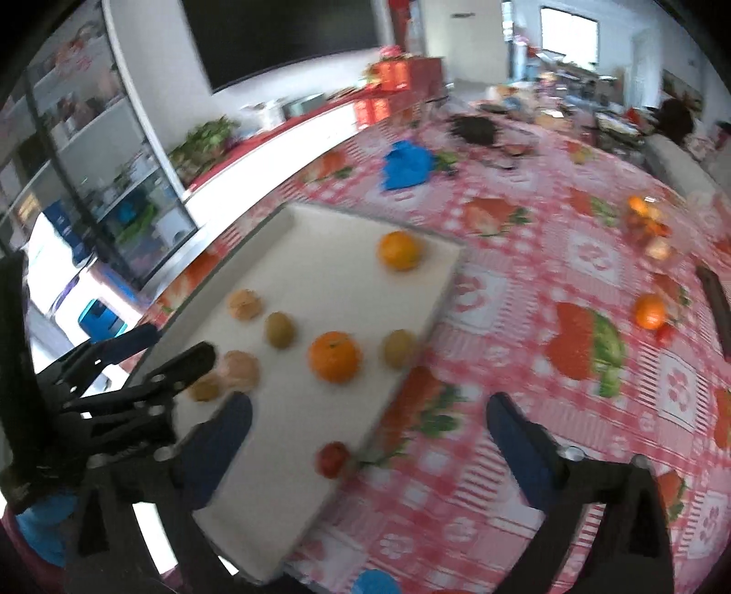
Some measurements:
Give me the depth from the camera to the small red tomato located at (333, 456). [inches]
Around 6.0 in.
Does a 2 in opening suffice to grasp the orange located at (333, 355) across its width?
Yes.
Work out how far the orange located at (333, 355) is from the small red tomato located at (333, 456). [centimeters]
Around 6.4 cm.
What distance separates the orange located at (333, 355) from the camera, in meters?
Around 0.177 m.
